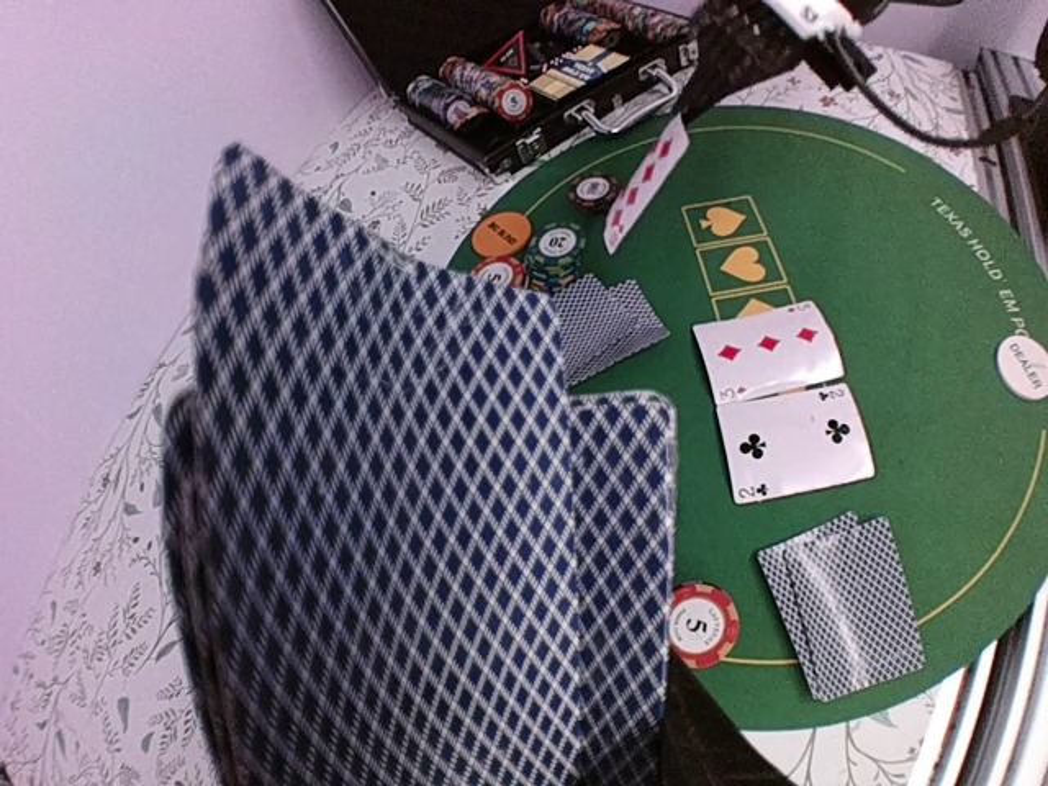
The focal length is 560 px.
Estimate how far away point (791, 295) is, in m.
0.336
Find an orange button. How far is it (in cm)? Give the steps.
Location: (503, 236)
Endpoints: (471, 239), (531, 230)
Size in the image = √((531 − 471)² + (239 − 230)²) = 61 px
Physical size ≈ 4.9 cm
Depth = focal length × physical size / size in the image = 560 × 4.9 / 61 = 45.0 cm
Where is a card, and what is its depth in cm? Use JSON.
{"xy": [770, 352], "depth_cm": 31.3}
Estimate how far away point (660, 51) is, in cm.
46.6
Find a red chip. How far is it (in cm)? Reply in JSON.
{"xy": [704, 614], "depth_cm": 23.4}
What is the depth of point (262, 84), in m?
0.521
